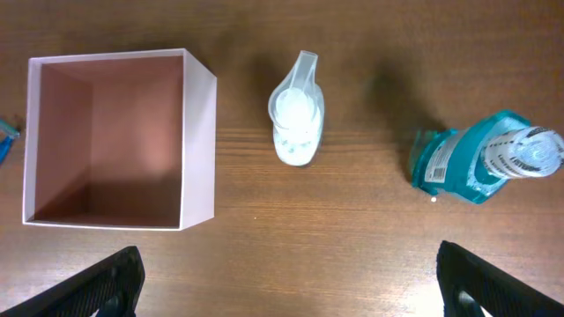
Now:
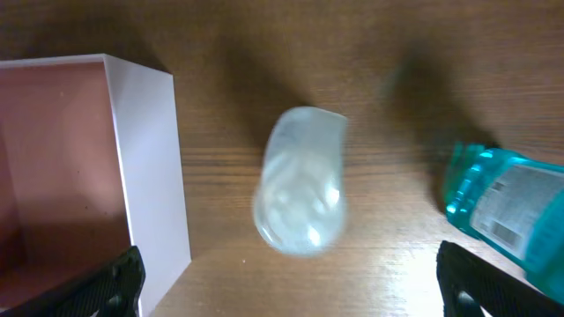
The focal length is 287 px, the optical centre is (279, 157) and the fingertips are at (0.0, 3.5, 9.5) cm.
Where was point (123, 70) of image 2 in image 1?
[194, 65]
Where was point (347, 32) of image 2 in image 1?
[337, 52]
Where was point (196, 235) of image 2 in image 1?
[220, 195]
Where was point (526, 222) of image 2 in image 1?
[448, 159]
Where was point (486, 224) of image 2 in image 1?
[431, 173]
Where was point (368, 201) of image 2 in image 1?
[353, 171]
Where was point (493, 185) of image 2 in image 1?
[437, 148]
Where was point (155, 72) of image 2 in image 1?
[208, 72]
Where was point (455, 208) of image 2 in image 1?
[416, 174]
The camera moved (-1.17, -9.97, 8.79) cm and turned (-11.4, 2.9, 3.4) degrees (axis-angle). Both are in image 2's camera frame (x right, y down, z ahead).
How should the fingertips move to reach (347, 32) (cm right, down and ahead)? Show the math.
Match in image 1: (337, 52)
Lens distortion: small
Corrected for the turn = (337, 52) rotated by (11.4, -2.9, -3.4) degrees = (318, -21)
Disparity in y = -21 - 32 = -53 px
Pixels from centre = -21 - 157 = -178 px
Depth = (focal length * move down - pixels from centre * move ahead) / disparity = (287 * (-9.97) - (-178) * 8.79) / (-53) = (-2861.39 - (-1564.62)) / (-53) = -1296.77 / (-53) = 24.5 cm
Right of the camera ~ 5.9 cm
Down from the camera ~ -10.8 cm
Offset = (right, down, depth) - fingertips = (5.9, -10.8, 24.5) - (0.0, 3.5, 9.5) = (5.9, -14.3, 15.0) cm
Between the fingers? no
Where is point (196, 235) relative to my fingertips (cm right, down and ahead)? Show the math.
Match in image 1: (220, 195)
Lens distortion: small
Corrected for the turn = (220, 195) rotated by (11.4, -2.9, -3.4) degrees = (206, 142)
Disparity in y = 142 - 235 = -93 px
Pixels from centre = 142 - 157 = -15 px
Depth = (focal length * move down - pixels from centre * move ahead) / disparity = (287 * (-9.97) - (-15) * 8.79) / (-93) = (-2861.39 - (-131.85)) / (-93) = -2729.54 / (-93) = 29.3 cm
Right of the camera = (x - centre x) * depth / focal length = (196 - 279) * 29.3 / 287 = -8.5 cm
Down from the camera = (y - centre y) * depth / focal length = (235 - 157) * 29.3 / 287 = 8.0 cm
Offset = (right, down, depth) - fingertips = (-8.5, 8.0, 29.3) - (0.0, 3.5, 9.5) = (-8.5, 4.5, 19.8) cm
Between the fingers? no
